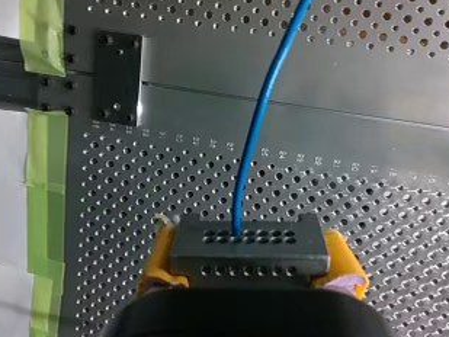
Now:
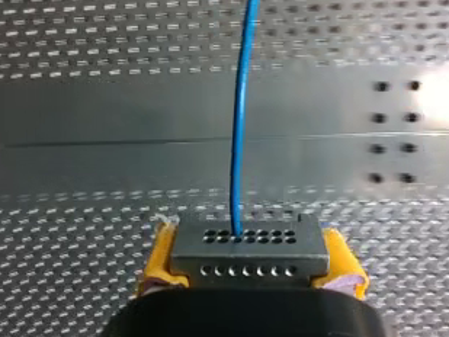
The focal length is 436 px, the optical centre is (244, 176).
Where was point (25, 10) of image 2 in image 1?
out of view
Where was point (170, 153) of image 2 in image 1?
[326, 119]
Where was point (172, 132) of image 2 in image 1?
[332, 100]
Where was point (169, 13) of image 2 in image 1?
out of view
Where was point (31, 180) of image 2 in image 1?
[190, 122]
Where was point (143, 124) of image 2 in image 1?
[306, 87]
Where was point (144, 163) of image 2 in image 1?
[298, 124]
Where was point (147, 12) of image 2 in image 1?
out of view
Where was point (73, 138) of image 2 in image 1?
[238, 90]
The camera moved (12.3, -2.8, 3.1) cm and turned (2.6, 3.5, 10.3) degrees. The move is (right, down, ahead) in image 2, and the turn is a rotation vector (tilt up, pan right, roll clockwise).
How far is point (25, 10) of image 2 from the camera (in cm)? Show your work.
Match in image 1: out of view, so can't triangulate
Depth by eye ≈ 42.2 cm
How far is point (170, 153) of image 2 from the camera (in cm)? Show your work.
Match in image 1: (326, 119)
Lens distortion: small
With the camera's turn undone = (326, 119) rotated by (-2.6, -3.5, -10.3) degrees = (289, 128)
Shift in x = 289 − 170 = 119 px
Pixels from centre = 289 − 244 = 45 px
Depth = (focal length × move right − pixels from centre × move ahead) / shift = (436 × 12.3 − 45 × 3.1) / 119 = (5362.8 − 139.5) / 119 = 5223.3 / 119 = 43.9 cm
